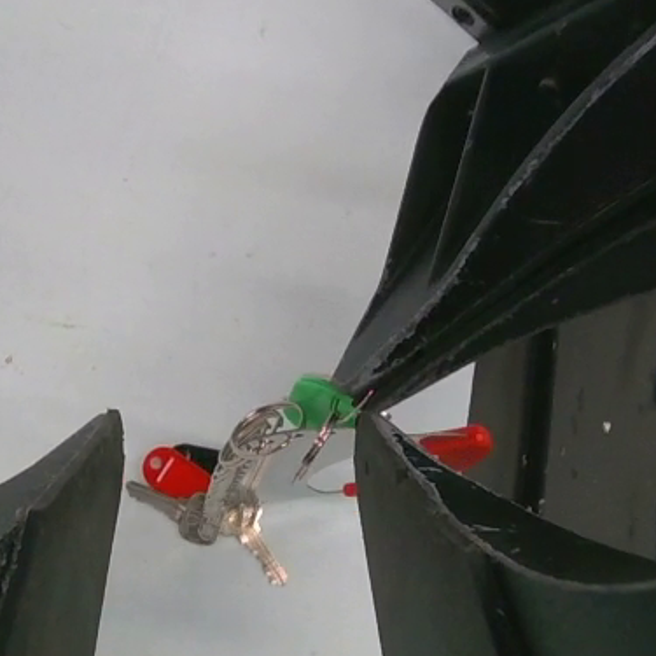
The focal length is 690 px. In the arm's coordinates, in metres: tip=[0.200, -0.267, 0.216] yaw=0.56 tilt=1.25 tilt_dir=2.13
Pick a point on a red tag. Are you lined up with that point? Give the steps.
Red tag: pixel (170, 473)
Spot straight below the gripper: (236, 532)
Error right in the image ≈ -0.032 m
Error up in the image ≈ 0.027 m
Image right, in the arm's axes = (cos(yaw), sin(yaw)) = (cos(0.56), sin(0.56)) = (0.847, 0.531)
Image up, in the arm's axes = (-sin(yaw), cos(yaw)) = (-0.531, 0.847)
Move = error right × image right + error up × image up = -0.032 × (0.847, 0.531) + 0.027 × (-0.531, 0.847) = (-0.041, 0.006) m
Goal = tip + move = (0.200, -0.267) + (-0.041, 0.006) = (0.159, -0.261) m
Length of the move = √((-0.041)² + 0.006²) = 0.041 m
Lined up (within 0.02 m)? 0.041 ≥ 0.02, so no
